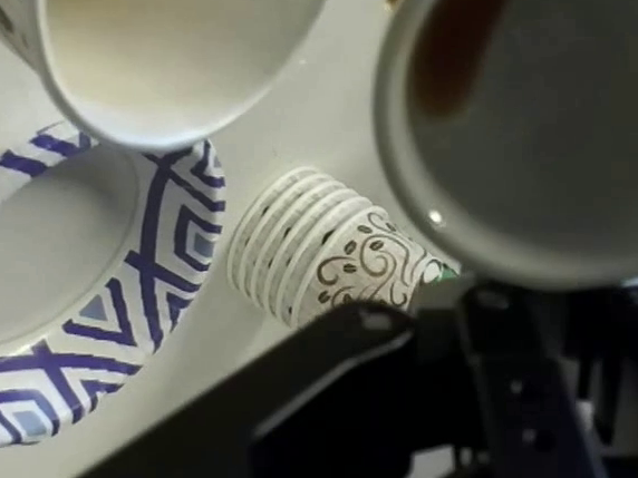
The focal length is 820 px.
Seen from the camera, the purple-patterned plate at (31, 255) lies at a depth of 33 centimetres.
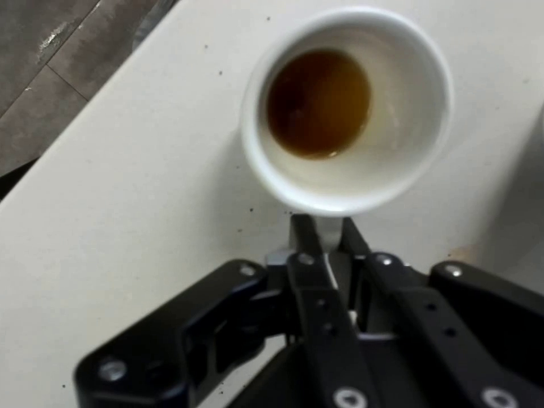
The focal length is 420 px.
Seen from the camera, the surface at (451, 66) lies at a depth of 18 centimetres.
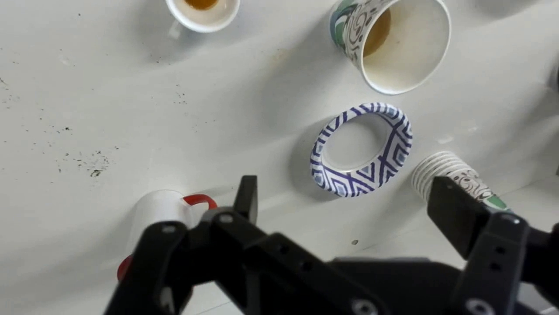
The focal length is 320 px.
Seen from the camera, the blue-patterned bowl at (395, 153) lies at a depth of 47 centimetres.
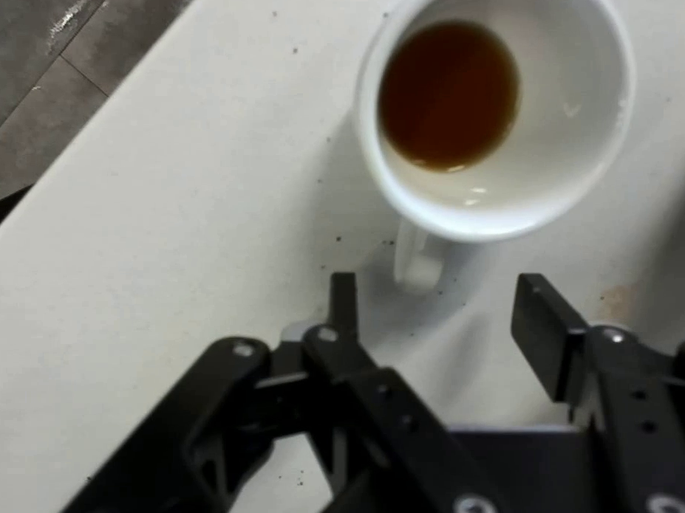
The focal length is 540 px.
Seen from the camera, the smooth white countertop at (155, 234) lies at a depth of 17 centimetres.
